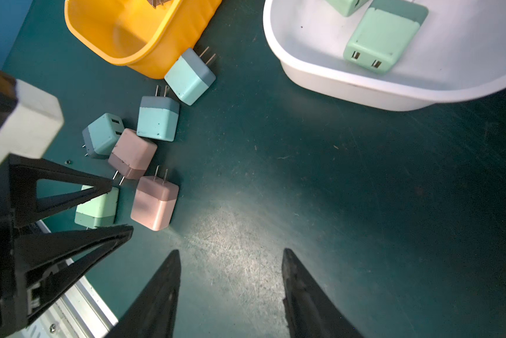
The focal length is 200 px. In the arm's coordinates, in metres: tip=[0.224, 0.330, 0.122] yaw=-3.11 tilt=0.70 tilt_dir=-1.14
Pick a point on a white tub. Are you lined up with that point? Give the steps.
White tub: pixel (341, 90)
Going straight down, the gripper lands at: (266, 228)
Gap right in the picture ≈ 0.069 m
Gap up in the picture ≈ 0.111 m
Picture right, in the arm's axes = (cos(yaw), sin(yaw)) = (cos(-3.11), sin(-3.11)) = (-1.000, -0.032)
Picture up, in the arm's axes = (-sin(yaw), cos(yaw)) = (0.032, -1.000)
Move = gap right × picture right + gap up × picture up = 0.069 × (-1.000, -0.032) + 0.111 × (0.032, -1.000) = (-0.065, -0.113) m
Goal = tip + move = (0.224, 0.330) + (-0.065, -0.113) = (0.159, 0.217) m
Length of the move = √((-0.065)² + (-0.113)²) = 0.130 m
Lined up (within 0.02 m)? 0.130 ≥ 0.02, so no
